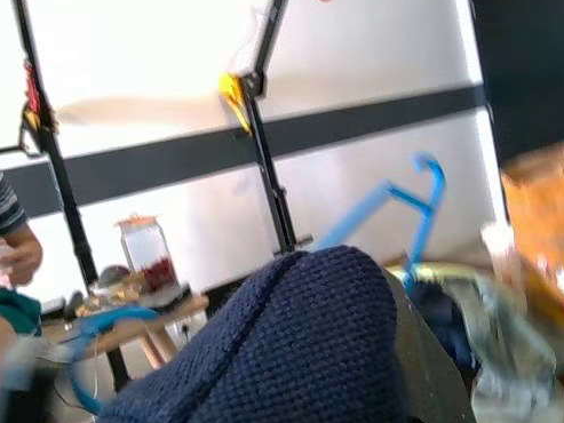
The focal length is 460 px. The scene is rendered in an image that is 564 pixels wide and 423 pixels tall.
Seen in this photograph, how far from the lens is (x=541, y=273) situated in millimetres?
523

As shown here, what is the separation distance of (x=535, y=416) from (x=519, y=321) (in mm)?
96

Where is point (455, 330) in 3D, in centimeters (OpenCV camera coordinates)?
(18.2, 12.5, 47.4)

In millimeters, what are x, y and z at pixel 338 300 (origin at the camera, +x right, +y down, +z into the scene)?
(8, 13, 66)

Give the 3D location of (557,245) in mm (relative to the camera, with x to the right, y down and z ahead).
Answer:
(309, 38, 501)

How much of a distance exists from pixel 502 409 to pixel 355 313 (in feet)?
1.542

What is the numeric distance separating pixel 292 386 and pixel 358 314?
0.013m

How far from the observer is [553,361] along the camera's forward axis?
44.7 cm

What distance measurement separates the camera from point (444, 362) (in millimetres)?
76

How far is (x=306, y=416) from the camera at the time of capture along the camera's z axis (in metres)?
0.058

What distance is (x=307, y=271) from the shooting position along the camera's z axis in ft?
0.230

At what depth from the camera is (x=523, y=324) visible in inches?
18.90

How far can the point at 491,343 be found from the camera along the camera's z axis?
0.462 m

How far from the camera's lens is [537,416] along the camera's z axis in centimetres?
42.5

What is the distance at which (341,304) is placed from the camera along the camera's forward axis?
0.066 meters
